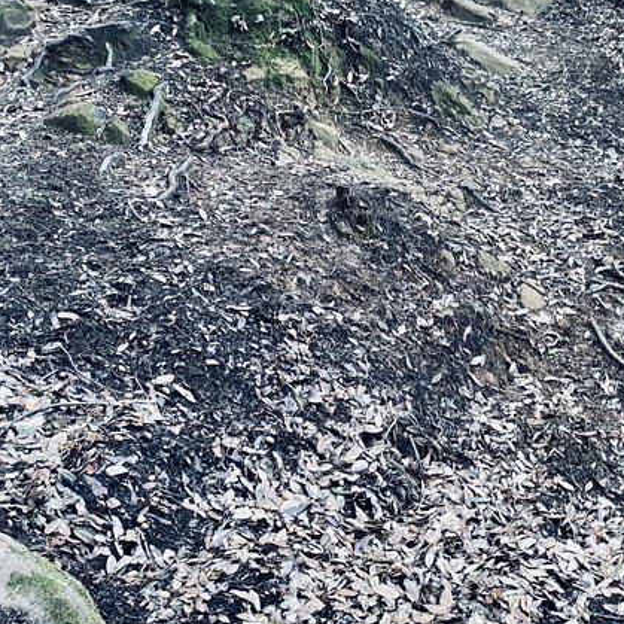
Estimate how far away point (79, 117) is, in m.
5.016
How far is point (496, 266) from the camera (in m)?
5.094
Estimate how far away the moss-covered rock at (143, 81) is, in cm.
530.1
